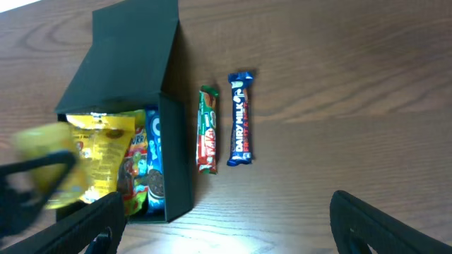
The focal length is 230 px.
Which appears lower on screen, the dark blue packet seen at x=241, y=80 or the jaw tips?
The jaw tips are lower in the photo.
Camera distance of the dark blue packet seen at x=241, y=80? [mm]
Its depth is about 356 mm.
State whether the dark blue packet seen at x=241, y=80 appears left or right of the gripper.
Right!
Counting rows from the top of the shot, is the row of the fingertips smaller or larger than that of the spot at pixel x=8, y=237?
The row number is smaller for the fingertips.
